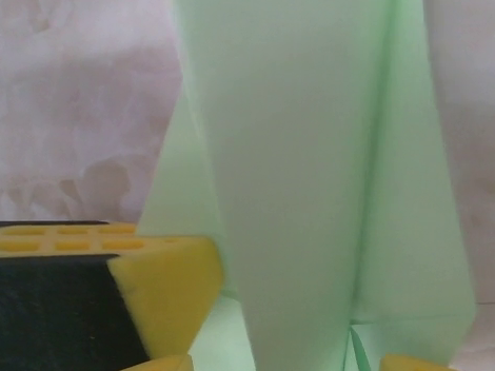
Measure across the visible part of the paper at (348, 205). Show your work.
Actual span ~ 7.8 cm
Endpoints: (176, 233), (450, 189)
Apparent span = sqrt((450 - 176)**2 + (233 - 189)**2) = 278 px
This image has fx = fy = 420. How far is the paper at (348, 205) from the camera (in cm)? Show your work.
Distance = focal length * actual span / apparent span = 420 * 7.8 / 278 = 11.8 cm
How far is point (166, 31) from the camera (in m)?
0.146
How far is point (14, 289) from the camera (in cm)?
8.1
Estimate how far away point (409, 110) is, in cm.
11.1
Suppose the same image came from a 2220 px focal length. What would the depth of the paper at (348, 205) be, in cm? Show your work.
Distance = focal length * actual span / apparent span = 2220 * 7.8 / 278 = 62.3 cm
